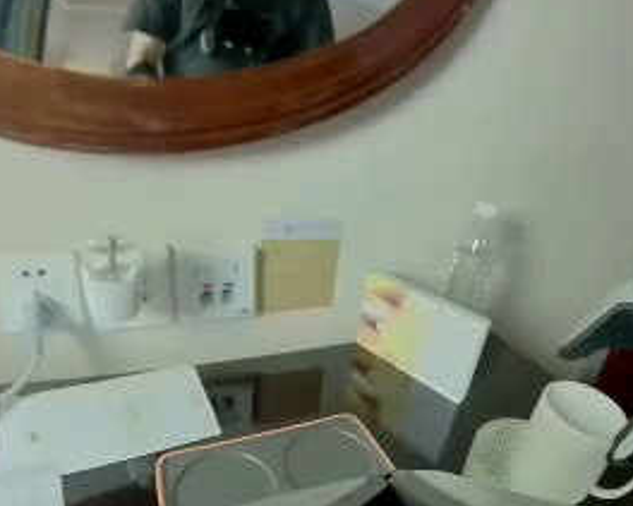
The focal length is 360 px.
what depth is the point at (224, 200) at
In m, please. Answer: roughly 0.39m
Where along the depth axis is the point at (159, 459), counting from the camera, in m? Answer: roughly 0.26m
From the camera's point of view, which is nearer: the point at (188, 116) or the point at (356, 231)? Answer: the point at (188, 116)
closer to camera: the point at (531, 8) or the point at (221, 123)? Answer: the point at (221, 123)
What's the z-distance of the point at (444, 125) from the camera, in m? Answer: roughly 0.46m
